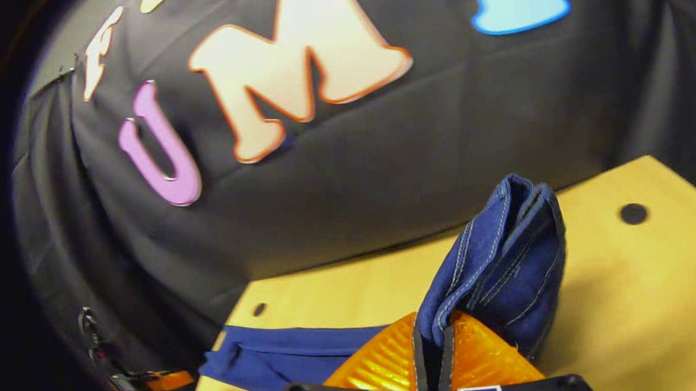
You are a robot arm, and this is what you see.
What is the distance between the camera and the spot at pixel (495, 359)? It's roughly 7.6 centimetres from the lens.
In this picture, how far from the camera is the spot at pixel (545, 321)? Around 11.7 centimetres.
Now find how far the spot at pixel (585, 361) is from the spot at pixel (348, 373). Roughly 28.0 centimetres in a straight line.
